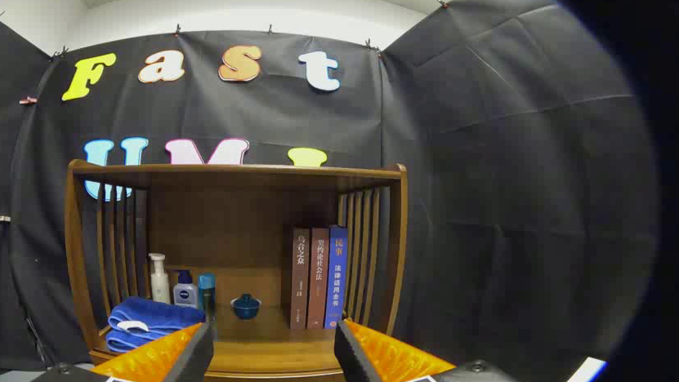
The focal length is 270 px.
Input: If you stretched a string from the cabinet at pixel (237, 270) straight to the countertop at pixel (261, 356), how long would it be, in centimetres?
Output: Somewhere around 30.9 centimetres.
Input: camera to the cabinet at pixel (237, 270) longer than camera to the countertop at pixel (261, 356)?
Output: Yes.
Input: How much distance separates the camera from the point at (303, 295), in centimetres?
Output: Maybe 52.9 centimetres.
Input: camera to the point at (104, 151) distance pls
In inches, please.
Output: 31.2 inches, roughly.
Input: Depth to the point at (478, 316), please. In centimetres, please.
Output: Approximately 69.4 centimetres.
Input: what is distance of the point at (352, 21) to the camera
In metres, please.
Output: It's roughly 1.370 metres from the lens.
